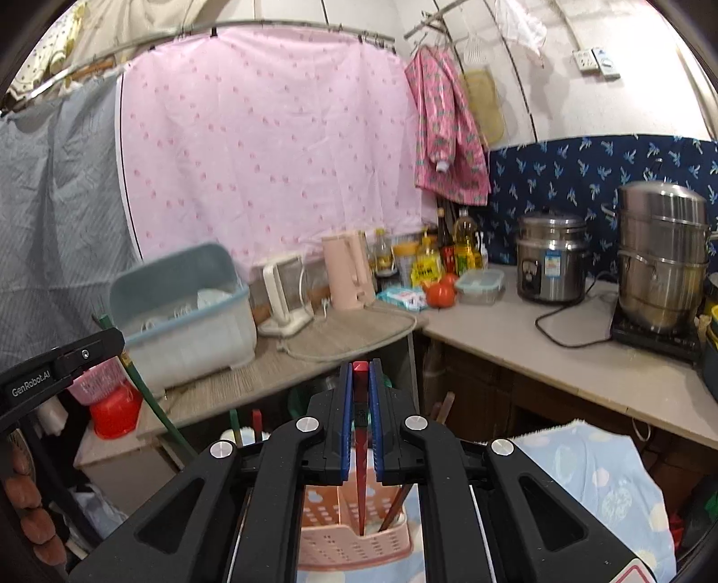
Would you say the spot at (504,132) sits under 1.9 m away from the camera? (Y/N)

Y.

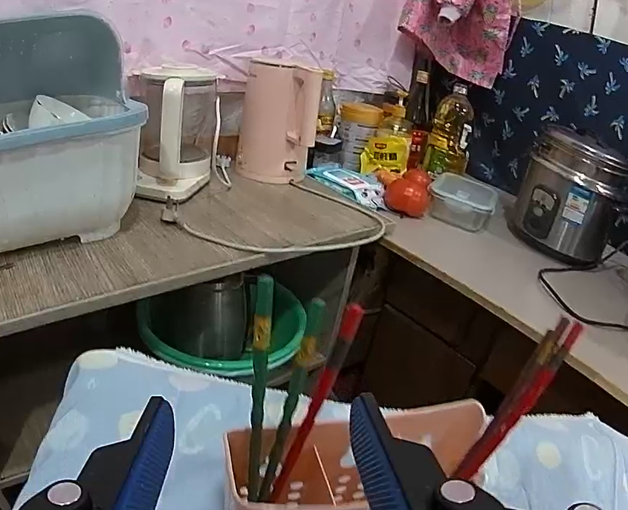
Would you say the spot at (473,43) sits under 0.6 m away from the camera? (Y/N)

N.

